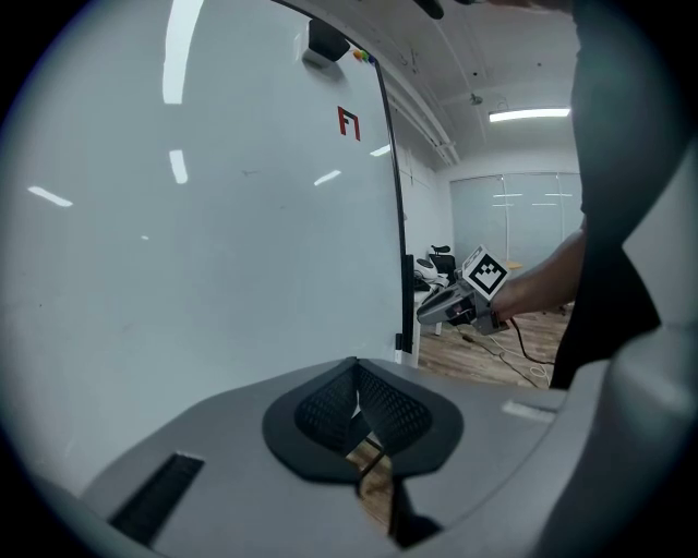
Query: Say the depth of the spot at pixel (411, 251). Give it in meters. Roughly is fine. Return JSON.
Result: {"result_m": 2.22}
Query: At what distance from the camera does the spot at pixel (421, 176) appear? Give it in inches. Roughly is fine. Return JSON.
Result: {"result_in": 92}
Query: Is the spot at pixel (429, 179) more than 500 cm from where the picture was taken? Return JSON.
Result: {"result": false}
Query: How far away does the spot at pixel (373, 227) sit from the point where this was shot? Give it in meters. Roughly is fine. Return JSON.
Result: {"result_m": 0.28}
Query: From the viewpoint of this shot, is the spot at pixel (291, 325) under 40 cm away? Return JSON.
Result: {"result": true}
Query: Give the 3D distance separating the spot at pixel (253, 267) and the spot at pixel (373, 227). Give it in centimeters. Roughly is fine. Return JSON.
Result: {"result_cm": 21}
